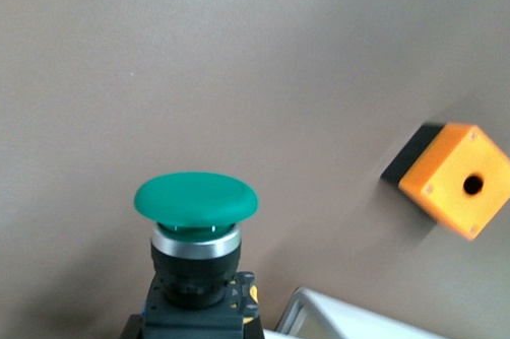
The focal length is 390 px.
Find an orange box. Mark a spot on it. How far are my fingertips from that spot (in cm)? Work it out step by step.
Where the fingertips would meet: pixel (194, 334), depth ≈ 16.4 cm
Orange box: pixel (455, 179), depth ≈ 33.8 cm
Forward = object depth - fingertip depth = 33.8 - 16.4 = 17.4 cm
Right of the fingertips ≈ 21.5 cm
Down from the fingertips ≈ -7.0 cm
Distance = √(forward² + right² + down²) = √(17.4² + 21.5² + (-7.0)²) = 28.5 cm
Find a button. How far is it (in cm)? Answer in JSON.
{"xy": [195, 200], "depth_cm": 11.9}
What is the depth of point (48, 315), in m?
0.369
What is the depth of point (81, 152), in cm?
34.1
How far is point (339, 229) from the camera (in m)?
0.399
